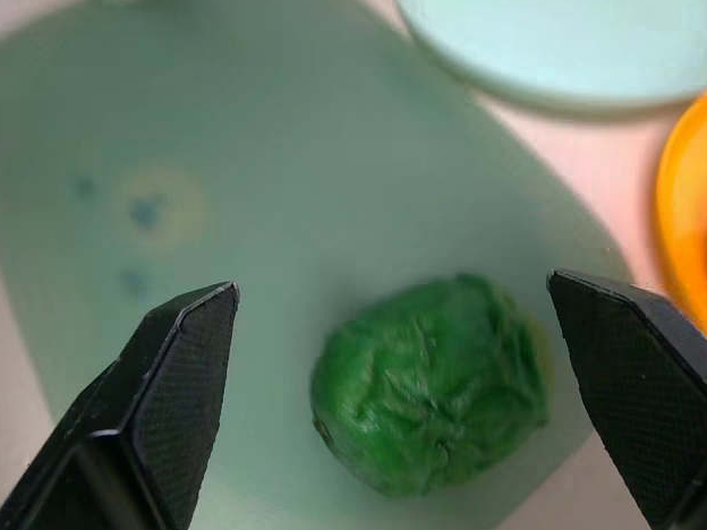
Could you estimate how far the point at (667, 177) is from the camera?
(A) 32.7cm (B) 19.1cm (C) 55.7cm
B
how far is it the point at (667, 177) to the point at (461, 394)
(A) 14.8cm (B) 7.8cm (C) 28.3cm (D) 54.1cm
A
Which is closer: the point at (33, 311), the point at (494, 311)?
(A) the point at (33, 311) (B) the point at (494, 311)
B
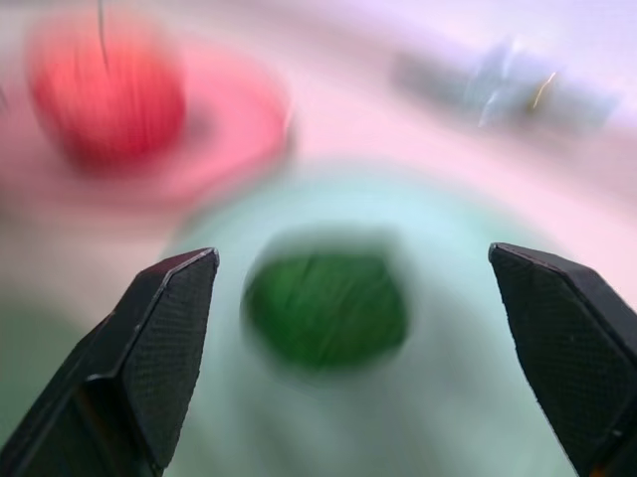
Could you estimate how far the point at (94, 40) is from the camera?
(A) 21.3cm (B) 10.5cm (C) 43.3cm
A
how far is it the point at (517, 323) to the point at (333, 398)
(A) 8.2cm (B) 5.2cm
A
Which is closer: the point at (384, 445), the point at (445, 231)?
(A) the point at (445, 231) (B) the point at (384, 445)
B
